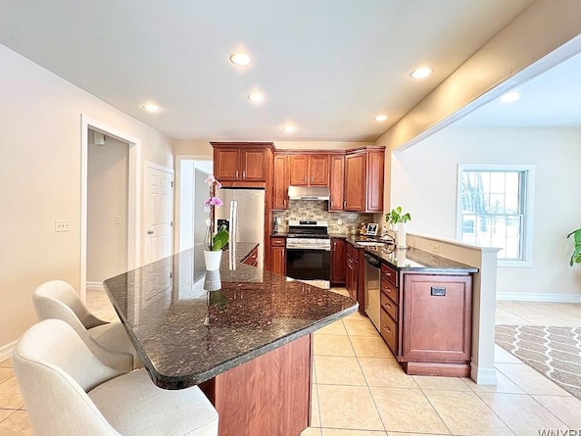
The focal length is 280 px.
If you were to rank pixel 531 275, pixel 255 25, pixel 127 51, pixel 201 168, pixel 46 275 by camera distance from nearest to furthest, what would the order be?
pixel 255 25 < pixel 127 51 < pixel 46 275 < pixel 531 275 < pixel 201 168

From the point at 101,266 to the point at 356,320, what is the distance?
3811mm

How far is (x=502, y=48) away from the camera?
1872 mm

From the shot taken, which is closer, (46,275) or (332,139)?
(46,275)

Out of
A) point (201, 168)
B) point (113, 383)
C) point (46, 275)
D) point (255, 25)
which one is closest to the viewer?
point (113, 383)

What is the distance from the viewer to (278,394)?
1.14 m

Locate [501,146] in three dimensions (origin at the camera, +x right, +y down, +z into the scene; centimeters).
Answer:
(321, -109, 432)

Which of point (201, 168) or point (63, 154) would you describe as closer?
point (63, 154)

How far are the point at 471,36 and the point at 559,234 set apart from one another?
3.88m

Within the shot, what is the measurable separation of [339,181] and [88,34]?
145 inches

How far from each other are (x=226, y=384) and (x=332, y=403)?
4.19ft

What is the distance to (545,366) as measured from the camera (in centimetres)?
245

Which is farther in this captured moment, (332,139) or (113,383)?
(332,139)

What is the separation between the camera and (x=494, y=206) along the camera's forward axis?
4.44 m

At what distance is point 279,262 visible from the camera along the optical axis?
451cm

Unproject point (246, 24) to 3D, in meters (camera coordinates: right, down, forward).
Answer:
(-0.30, -1.30, 1.87)

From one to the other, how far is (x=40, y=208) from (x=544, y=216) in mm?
6325

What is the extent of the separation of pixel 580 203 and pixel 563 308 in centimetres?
156

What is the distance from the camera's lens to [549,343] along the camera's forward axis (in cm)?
288

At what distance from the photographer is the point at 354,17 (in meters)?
1.79

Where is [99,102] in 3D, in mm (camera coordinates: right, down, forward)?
(-2258, -1367, 3269)

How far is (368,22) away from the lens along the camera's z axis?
6.00ft

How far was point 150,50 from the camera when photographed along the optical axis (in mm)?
2198
